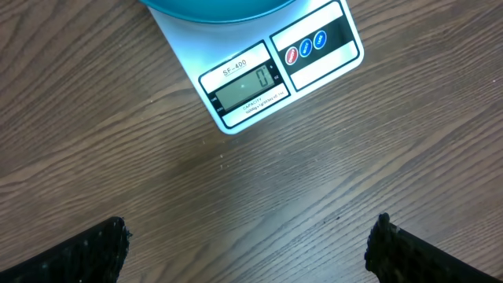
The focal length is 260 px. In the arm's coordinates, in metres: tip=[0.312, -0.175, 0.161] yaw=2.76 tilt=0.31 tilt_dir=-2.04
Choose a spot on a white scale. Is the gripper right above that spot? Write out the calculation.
White scale: pixel (275, 72)
Going straight down, the gripper lands at: (246, 151)
Gap right in the image: about 0.025 m
Gap up in the image: about 0.077 m
Image right, in the arm's axes = (cos(yaw), sin(yaw)) = (cos(2.76), sin(2.76)) = (-0.928, 0.372)
Image up, in the arm's axes = (-sin(yaw), cos(yaw)) = (-0.372, -0.928)
Move = gap right * image right + gap up * image up = 0.025 * (-0.928, 0.372) + 0.077 * (-0.372, -0.928) = (-0.052, -0.062) m
New position = tip + move = (0.312, -0.175) + (-0.052, -0.062) = (0.260, -0.237) m
Distance to move = sqrt((-0.052)^2 + (-0.062)^2) = 0.081 m
Lined up (within 0.02 m)? 0.081 >= 0.02, so no
